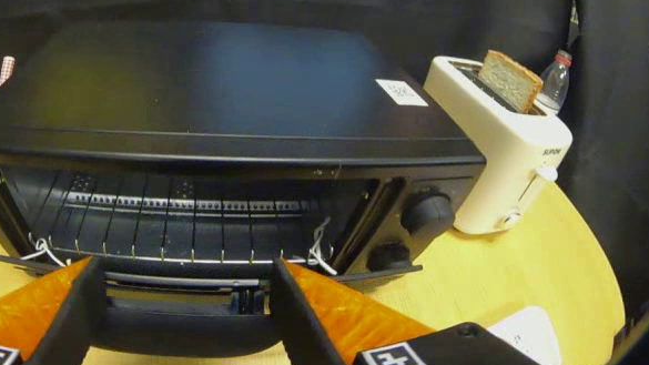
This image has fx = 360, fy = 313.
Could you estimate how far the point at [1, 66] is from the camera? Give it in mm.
408 mm
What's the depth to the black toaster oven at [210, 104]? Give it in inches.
8 in
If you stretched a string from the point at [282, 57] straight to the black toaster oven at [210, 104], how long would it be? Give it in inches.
4 in
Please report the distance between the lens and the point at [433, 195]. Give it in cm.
23 cm
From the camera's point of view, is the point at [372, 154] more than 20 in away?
no
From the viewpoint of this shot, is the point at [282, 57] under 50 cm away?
yes
